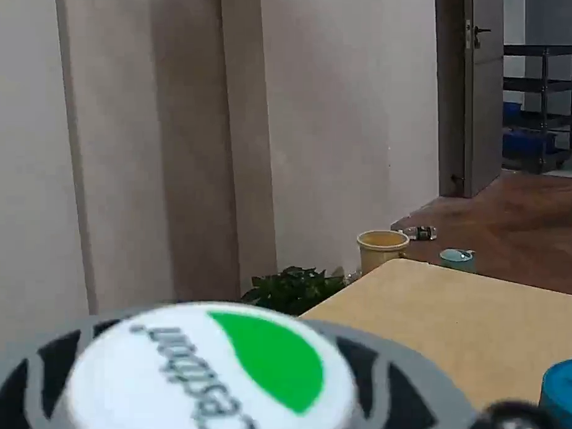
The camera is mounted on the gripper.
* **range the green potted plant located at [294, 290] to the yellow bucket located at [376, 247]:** 425 millimetres.
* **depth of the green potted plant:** 2065 millimetres.
